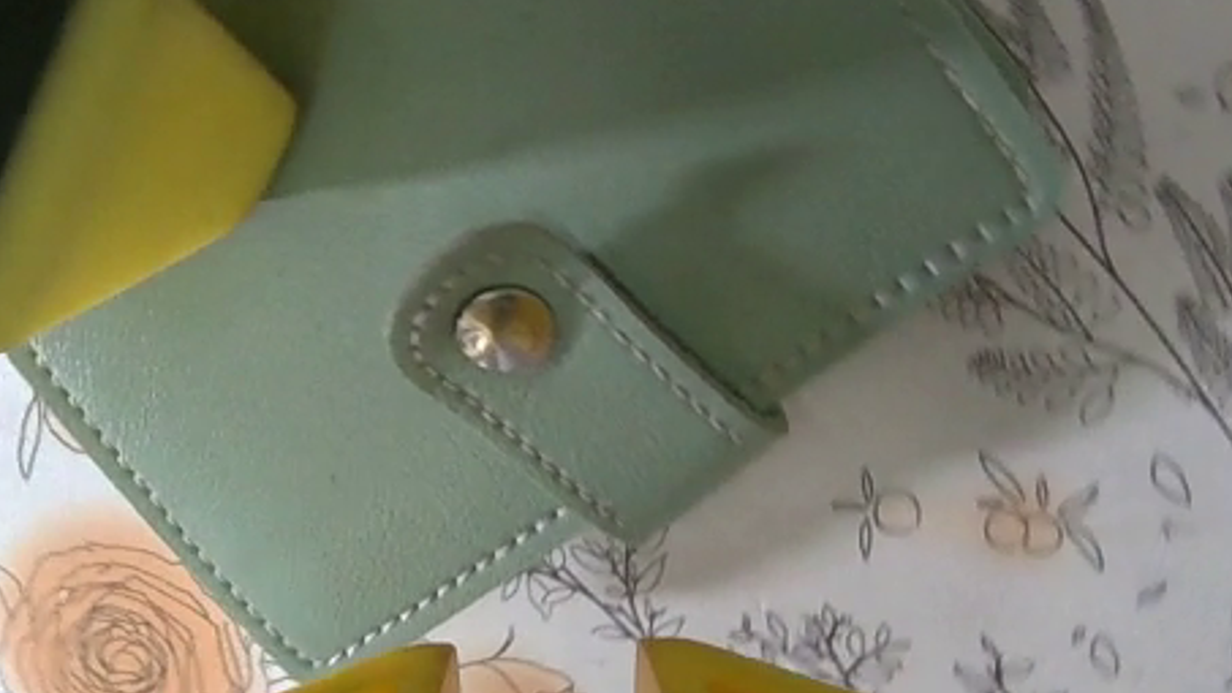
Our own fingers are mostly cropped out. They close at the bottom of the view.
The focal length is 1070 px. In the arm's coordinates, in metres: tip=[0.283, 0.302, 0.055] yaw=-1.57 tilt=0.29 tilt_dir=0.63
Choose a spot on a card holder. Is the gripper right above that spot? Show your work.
Card holder: at (610, 126)
Going straight down, the gripper lands at: (584, 566)
Error right in the image ≈ 0.003 m
Error up in the image ≈ 0.048 m
Image right, in the arm's axes = (cos(yaw), sin(yaw)) = (cos(-1.57), sin(-1.57)) = (0.001, -1.000)
Image up, in the arm's axes = (-sin(yaw), cos(yaw)) = (1.000, 0.001)
Move = error right * image right + error up * image up = 0.003 * (0.001, -1.000) + 0.048 * (1.000, 0.001) = (0.048, -0.003) m
Target = tip + move = (0.283, 0.302) + (0.048, -0.003) = (0.331, 0.299) m
Distance to move = sqrt(0.048^2 + (-0.003)^2) = 0.048 m
Lined up (within 0.02 m)? 0.048 >= 0.02, so no
